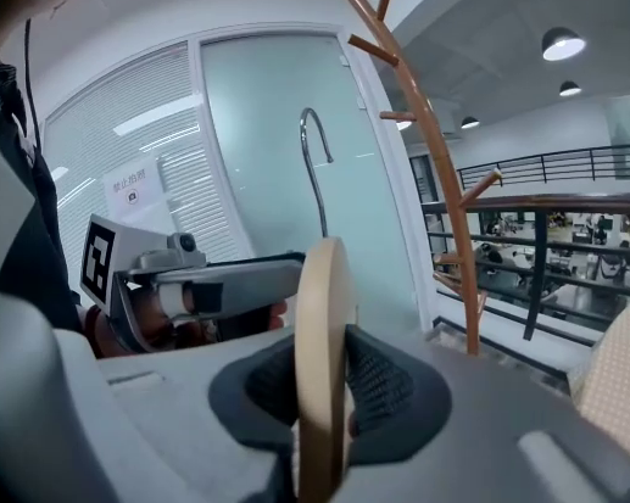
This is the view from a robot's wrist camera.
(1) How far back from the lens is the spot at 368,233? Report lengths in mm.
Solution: 1094 mm
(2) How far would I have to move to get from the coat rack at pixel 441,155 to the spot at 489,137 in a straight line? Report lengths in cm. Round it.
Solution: 746 cm
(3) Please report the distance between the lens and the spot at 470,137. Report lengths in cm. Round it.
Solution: 438 cm
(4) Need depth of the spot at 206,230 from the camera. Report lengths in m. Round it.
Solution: 0.83 m
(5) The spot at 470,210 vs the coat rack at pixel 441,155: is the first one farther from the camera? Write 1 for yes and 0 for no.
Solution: 1
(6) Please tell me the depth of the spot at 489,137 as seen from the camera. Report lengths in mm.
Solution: 3809 mm
